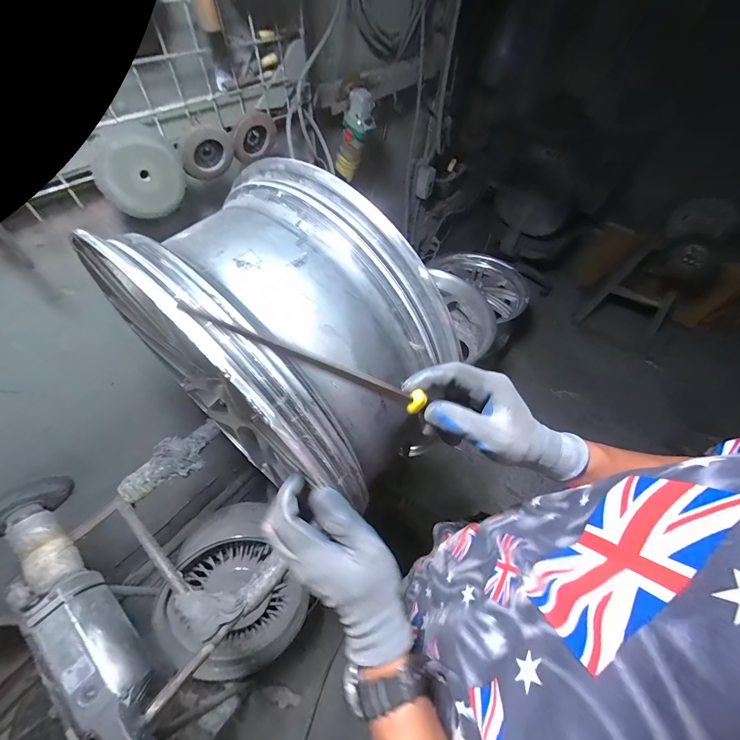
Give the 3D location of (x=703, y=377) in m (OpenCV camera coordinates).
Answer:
(1.572, 0.035, 1.499)

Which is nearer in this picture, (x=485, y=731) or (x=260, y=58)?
(x=485, y=731)

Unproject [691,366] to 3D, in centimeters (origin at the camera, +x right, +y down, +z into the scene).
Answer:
(151.8, -1.7, 150.2)

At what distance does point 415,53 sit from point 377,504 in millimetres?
1344

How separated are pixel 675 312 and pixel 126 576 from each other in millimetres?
2330

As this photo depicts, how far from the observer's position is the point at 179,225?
0.604m

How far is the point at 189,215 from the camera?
61.4 cm

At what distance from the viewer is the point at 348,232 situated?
344 mm

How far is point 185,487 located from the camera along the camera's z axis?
40.68 inches

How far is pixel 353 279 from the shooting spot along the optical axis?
0.346 meters

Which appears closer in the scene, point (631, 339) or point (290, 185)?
point (290, 185)

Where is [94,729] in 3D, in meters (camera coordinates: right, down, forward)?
(-0.340, 0.444, 0.394)

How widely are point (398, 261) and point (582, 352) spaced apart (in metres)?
1.649

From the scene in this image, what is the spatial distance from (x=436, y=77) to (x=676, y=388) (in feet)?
5.630

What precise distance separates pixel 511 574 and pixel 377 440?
0.182 m

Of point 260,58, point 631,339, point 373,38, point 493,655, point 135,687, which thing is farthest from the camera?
point 631,339

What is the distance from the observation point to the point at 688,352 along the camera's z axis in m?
1.496

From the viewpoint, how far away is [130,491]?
593mm

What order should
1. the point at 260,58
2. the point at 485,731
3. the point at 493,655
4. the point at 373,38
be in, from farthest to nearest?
the point at 373,38 > the point at 260,58 > the point at 493,655 > the point at 485,731

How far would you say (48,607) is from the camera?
435 mm

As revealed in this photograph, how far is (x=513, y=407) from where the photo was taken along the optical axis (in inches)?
11.62

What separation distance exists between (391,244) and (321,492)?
26.2cm

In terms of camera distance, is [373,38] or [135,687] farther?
[373,38]
